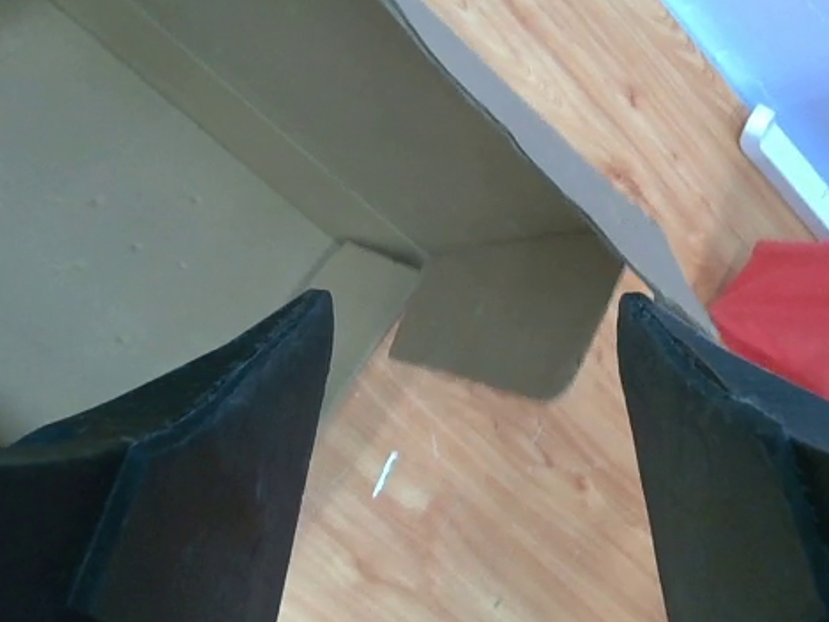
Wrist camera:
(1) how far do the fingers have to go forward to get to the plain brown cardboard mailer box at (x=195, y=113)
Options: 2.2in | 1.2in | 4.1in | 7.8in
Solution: 7.8in
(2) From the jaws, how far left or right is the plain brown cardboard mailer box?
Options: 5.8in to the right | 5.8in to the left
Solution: 5.8in to the left
